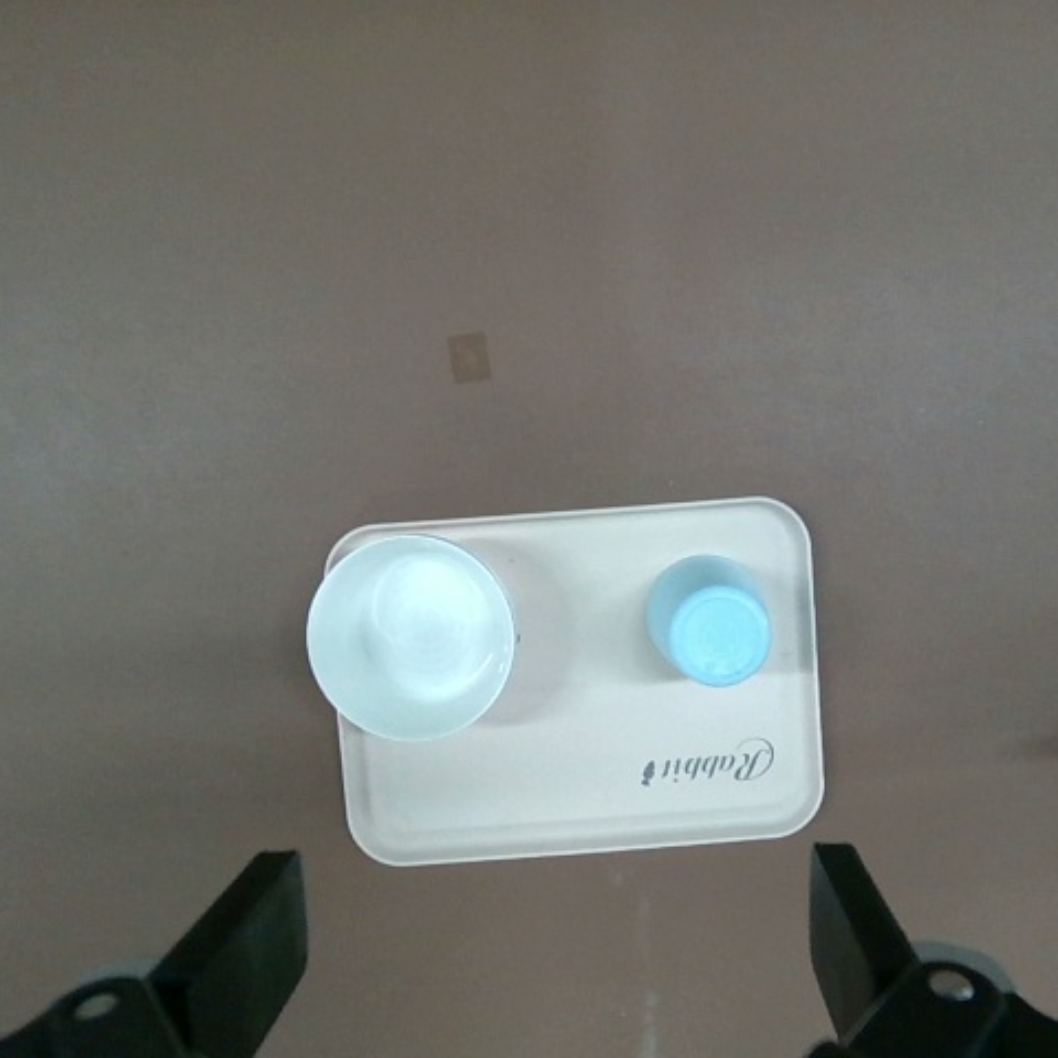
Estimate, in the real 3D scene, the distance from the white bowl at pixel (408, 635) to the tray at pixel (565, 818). about 0.158 m
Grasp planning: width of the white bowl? about 0.118 m
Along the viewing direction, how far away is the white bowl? about 0.532 m
